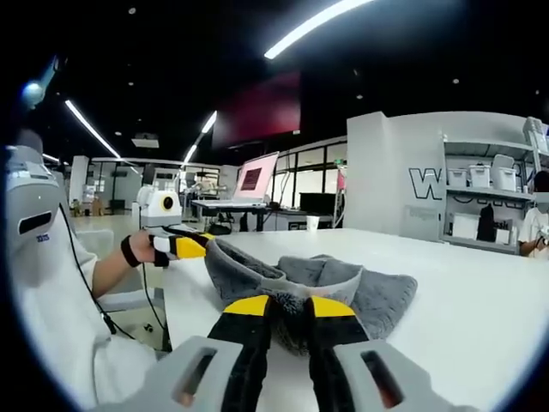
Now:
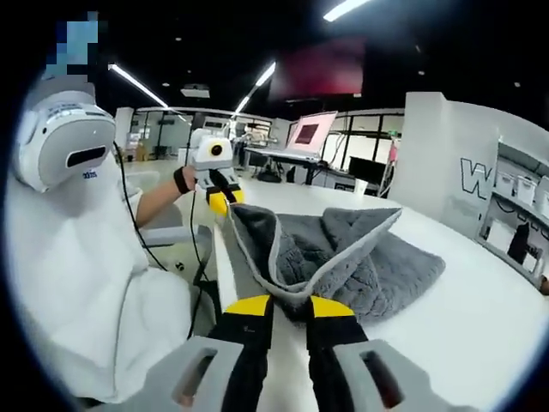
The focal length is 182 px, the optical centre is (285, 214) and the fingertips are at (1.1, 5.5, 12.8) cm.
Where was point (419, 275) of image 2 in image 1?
[391, 304]
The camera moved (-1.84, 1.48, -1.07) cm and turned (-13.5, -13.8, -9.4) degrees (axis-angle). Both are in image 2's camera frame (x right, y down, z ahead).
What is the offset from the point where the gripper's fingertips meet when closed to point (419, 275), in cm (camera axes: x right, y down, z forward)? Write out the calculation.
In image 1: (391, 304)
Lens distortion: too large to triangulate
Depth by eye ≈ 19.5 cm
Right of the camera ≈ 18.9 cm
Down from the camera ≈ 8.7 cm
Offset = (right, down, depth) − fingertips = (18.9, 8.7, 19.5) − (1.1, 5.5, 12.8) = (17.8, 3.2, 6.7) cm
If I closed now, would that point be between the fingertips? no
